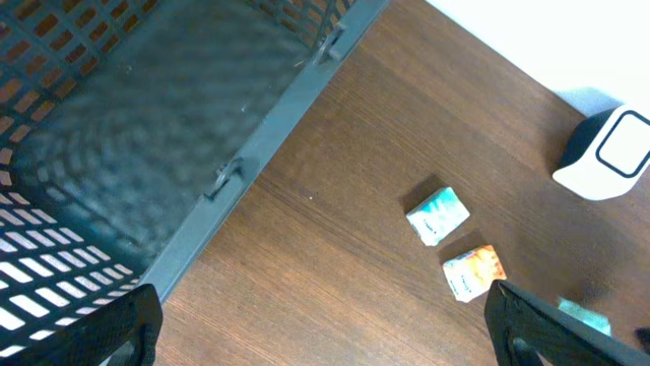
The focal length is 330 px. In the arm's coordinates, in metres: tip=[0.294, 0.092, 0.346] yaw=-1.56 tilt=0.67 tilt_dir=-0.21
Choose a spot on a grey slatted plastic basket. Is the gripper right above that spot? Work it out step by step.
Grey slatted plastic basket: at (160, 89)
Where the gripper would land: (279, 258)
Gap right in the picture ≈ -0.161 m
Gap up in the picture ≈ 0.214 m
Picture right, in the arm's axes = (cos(yaw), sin(yaw)) = (cos(-1.56), sin(-1.56)) = (0.011, -1.000)
Picture up, in the arm's axes = (-sin(yaw), cos(yaw)) = (1.000, 0.011)
Move = gap right × picture right + gap up × picture up = -0.161 × (0.011, -1.000) + 0.214 × (1.000, 0.011) = (0.212, 0.163) m
Goal = tip + move = (0.294, 0.092) + (0.212, 0.163) = (0.506, 0.255) m
Length of the move = √(0.212² + 0.163²) = 0.267 m
Lined up (within 0.02 m)? 0.267 ≥ 0.02, so no
